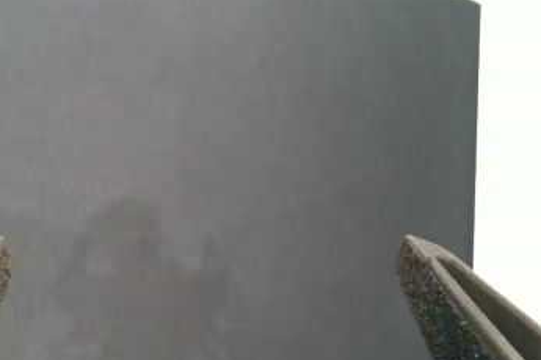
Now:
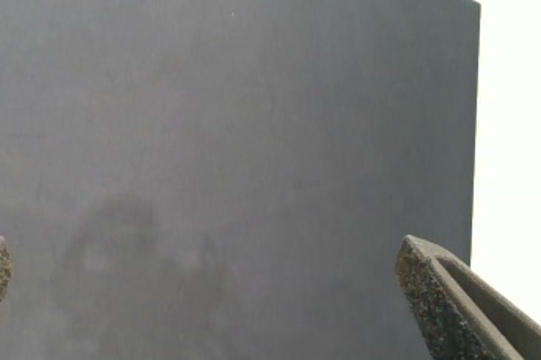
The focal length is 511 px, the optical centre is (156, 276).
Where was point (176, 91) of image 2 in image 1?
[176, 95]
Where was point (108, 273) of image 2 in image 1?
[111, 277]
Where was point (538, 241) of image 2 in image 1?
out of view
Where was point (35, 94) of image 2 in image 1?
[36, 101]
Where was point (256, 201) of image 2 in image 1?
[257, 204]
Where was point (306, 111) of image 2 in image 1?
[307, 114]
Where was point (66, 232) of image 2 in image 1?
[69, 237]
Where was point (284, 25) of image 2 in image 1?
[284, 28]
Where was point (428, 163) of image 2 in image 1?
[430, 164]
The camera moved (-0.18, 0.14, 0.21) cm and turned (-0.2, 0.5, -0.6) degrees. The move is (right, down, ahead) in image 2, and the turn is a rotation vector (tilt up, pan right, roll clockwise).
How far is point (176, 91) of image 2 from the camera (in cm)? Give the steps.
In image 1: (176, 95)
Lens distortion: small
With the camera's turn undone = (176, 95) rotated by (0.2, -0.5, 0.6) degrees = (173, 93)
Disparity in x = 173 − 176 = -3 px, too small to triangulate
Estimated depth ≈ 46.3 cm
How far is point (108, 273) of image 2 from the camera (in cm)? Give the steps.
In image 1: (111, 277)
Lens distortion: small
With the camera's turn undone = (111, 277) rotated by (0.2, -0.5, 0.6) degrees = (107, 275)
Disparity in y = 275 − 273 = 2 px, too small to triangulate
Estimated depth ≈ 39.8 cm
